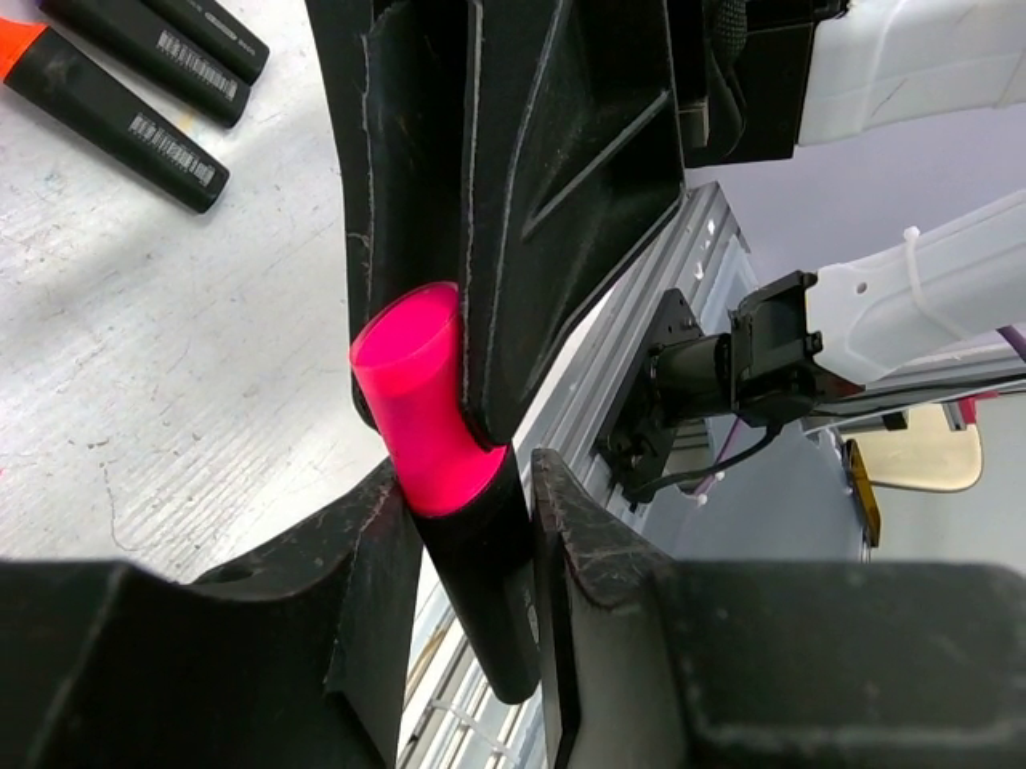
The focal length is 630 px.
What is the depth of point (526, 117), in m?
0.097
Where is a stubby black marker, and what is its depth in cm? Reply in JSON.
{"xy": [44, 68], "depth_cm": 21.2}
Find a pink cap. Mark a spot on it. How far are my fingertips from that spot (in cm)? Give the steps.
Where the fingertips would meet: at (478, 461), depth ≈ 14.9 cm
Pink cap: at (404, 359), depth ≈ 9.5 cm
Ahead = object depth − fingertip depth = 9.5 − 14.9 = -5.4 cm
Right of the fingertips ≈ -0.9 cm
Down from the fingertips ≈ -2.1 cm
Total distance = √(ahead² + right² + down²) = √((-5.4)² + (-0.9)² + (-2.1)²) = 5.9 cm
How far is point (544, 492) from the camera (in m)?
0.111
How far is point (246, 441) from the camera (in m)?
0.256
